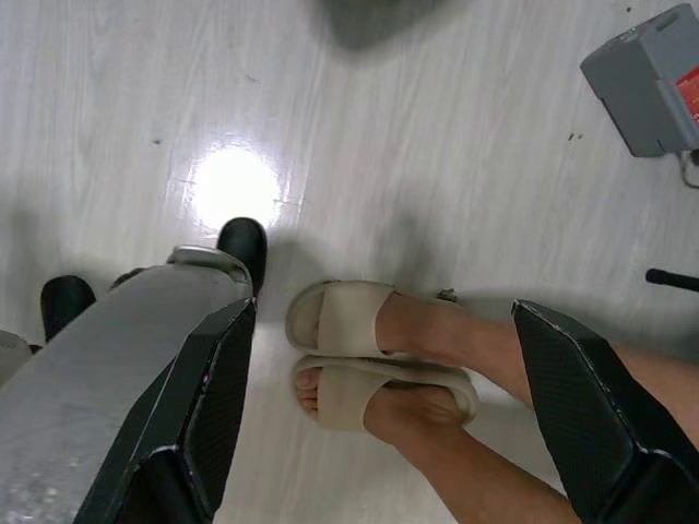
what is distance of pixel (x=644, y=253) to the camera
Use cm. 68.3
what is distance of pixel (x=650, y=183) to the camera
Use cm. 66.7
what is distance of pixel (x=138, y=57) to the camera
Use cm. 58.4
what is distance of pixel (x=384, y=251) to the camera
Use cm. 65.6
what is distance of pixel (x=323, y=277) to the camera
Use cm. 65.3
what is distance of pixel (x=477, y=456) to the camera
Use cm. 47.1
